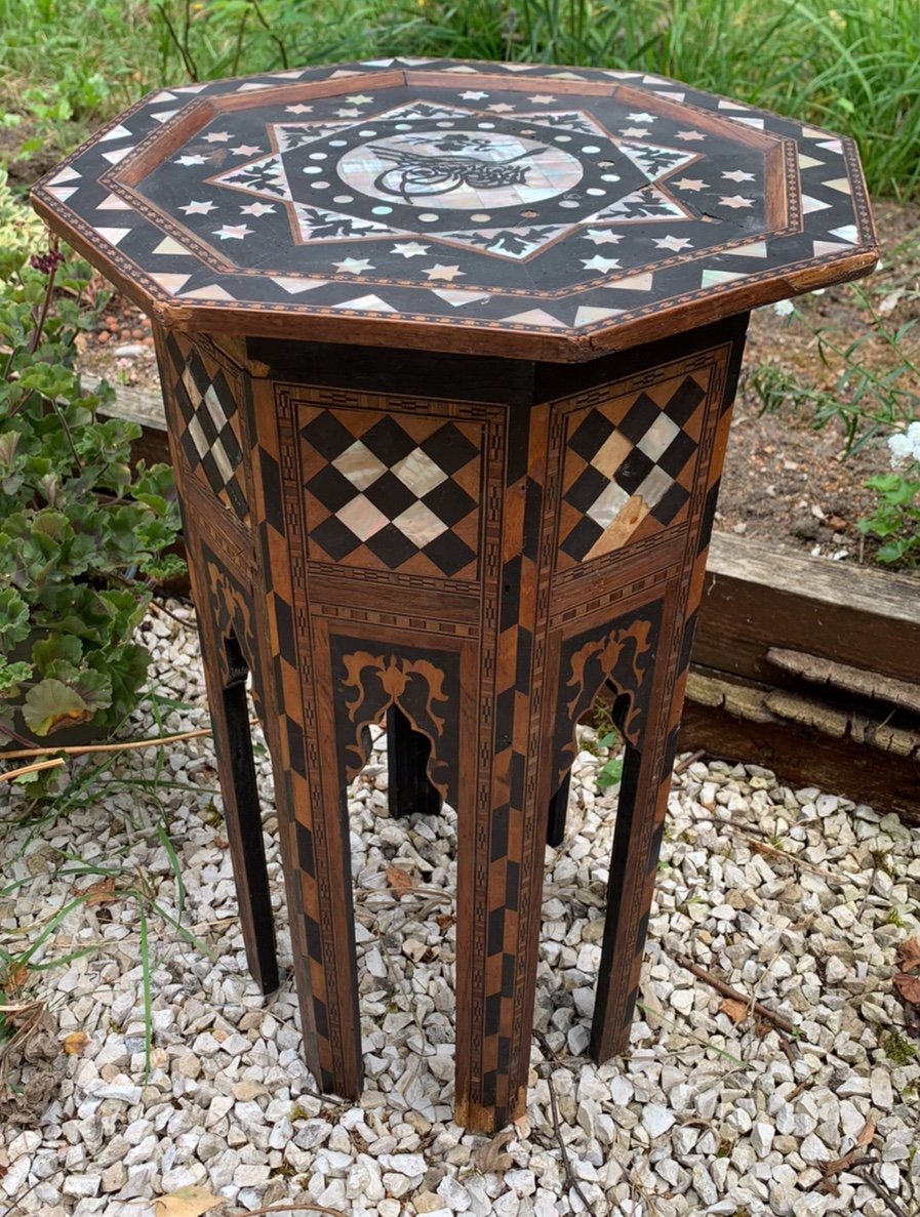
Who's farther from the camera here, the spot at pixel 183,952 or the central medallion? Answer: the spot at pixel 183,952
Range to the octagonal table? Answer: approximately 34.1 in
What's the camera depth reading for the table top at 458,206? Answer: approximately 36.3 in
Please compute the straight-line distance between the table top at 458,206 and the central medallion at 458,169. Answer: approximately 2.3 in
